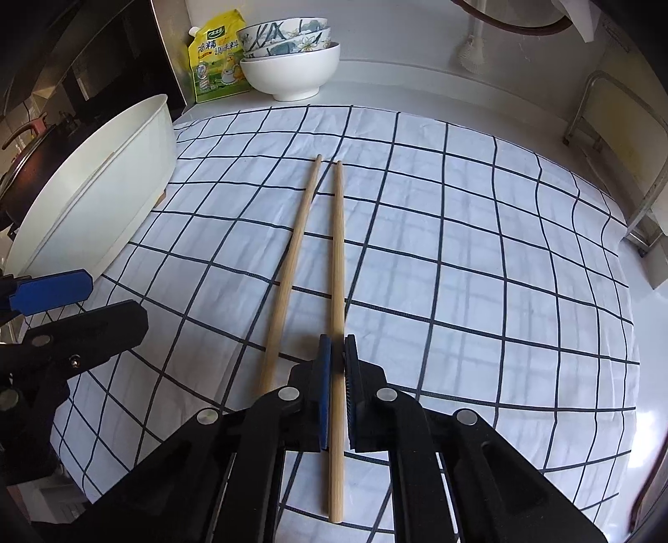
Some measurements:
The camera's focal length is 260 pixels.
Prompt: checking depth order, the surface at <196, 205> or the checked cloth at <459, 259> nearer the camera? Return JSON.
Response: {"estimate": "checked cloth at <459, 259>"}

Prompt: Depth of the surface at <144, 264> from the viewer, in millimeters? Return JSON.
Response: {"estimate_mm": 164}

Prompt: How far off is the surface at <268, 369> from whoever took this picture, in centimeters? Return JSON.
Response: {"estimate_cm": 12.3}

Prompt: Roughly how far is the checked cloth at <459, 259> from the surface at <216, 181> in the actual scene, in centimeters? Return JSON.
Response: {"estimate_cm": 20.9}

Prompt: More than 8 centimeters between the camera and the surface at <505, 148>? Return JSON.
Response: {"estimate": true}

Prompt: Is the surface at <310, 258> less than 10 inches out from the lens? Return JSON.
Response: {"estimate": true}

